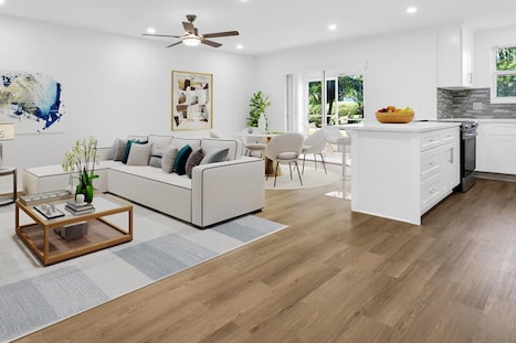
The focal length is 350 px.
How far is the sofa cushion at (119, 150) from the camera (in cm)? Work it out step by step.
Edge pixels: (121, 138), (119, 161)
Actual size ≈ 36.3 cm
Size in the image = √((121 − 119)² + (161 − 138)²) = 23 px
Depth = focal length × actual size / size in the image = 350 × 36.3 / 23 = 552.4 cm
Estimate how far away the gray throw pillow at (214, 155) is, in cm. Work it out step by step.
Edge pixels: (200, 163), (229, 149)
Actual size ≈ 35.7 cm
Size in the image = √((229 − 200)² + (163 − 149)²) = 32 px
Depth = focal length × actual size / size in the image = 350 × 35.7 / 32 = 390.5 cm
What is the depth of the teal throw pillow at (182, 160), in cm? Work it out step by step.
Edge pixels: (187, 144), (178, 174)
Actual size ≈ 38.7 cm
Size in the image = √((187 − 178)² + (174 − 144)²) = 31 px
Depth = focal length × actual size / size in the image = 350 × 38.7 / 31 = 436.9 cm
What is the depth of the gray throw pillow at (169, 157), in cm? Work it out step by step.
Edge pixels: (172, 145), (165, 172)
Actual size ≈ 37.0 cm
Size in the image = √((172 − 165)² + (172 − 145)²) = 28 px
Depth = focal length × actual size / size in the image = 350 × 37.0 / 28 = 462.5 cm
